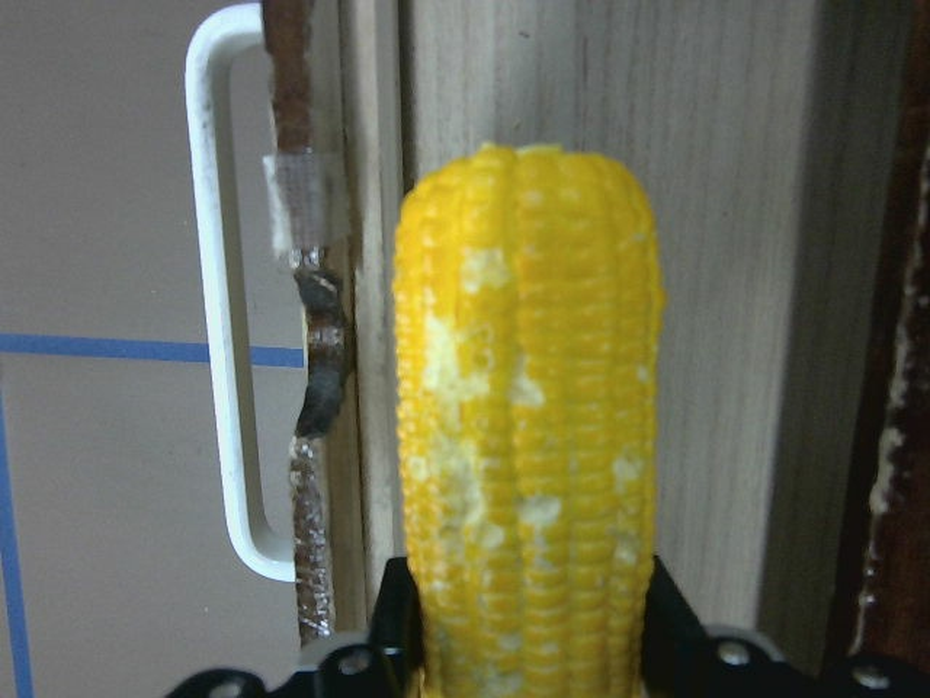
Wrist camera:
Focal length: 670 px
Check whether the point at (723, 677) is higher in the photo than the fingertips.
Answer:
No.
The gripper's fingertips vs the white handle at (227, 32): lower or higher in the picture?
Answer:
Lower.
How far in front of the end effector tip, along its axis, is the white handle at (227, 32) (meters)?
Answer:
Approximately 0.03 meters.
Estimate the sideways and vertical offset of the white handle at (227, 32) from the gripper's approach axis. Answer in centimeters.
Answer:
8 centimeters left, 14 centimeters up.
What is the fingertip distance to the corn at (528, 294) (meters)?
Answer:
Approximately 0.08 meters.
